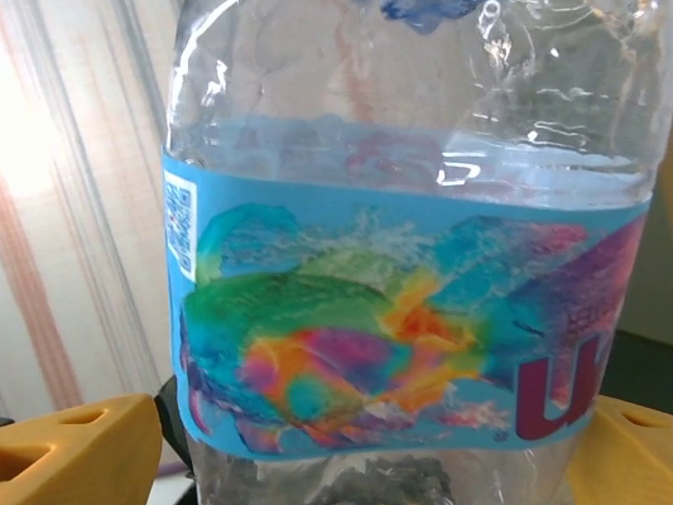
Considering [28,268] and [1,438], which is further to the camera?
[28,268]

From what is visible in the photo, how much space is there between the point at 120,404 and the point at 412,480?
0.170 feet

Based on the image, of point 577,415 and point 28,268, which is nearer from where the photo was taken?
point 577,415

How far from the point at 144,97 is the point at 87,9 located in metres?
0.129

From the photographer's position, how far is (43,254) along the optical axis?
2.242 feet

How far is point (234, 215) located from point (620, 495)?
0.071 metres

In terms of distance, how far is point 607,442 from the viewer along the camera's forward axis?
0.254ft

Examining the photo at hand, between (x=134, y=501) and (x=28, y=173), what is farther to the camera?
(x=28, y=173)

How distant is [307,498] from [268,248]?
3.6 centimetres

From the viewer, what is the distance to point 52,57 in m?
0.655

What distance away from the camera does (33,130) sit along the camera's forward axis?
0.663m

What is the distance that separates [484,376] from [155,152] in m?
0.713

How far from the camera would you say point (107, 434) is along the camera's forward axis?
79 millimetres

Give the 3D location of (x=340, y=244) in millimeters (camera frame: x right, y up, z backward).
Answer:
(0, 1, -55)

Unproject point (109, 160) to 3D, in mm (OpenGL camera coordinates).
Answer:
(-311, 126, -689)

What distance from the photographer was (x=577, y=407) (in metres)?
0.062

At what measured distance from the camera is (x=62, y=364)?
2.300 feet

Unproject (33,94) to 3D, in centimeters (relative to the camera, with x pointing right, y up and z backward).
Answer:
(-39.6, 20.8, -65.7)

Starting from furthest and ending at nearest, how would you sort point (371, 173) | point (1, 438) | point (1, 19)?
point (1, 19)
point (1, 438)
point (371, 173)

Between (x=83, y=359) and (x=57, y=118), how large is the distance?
33.0 centimetres

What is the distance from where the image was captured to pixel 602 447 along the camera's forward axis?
79 mm

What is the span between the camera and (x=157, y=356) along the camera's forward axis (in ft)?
2.379

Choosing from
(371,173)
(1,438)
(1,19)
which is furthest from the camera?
(1,19)
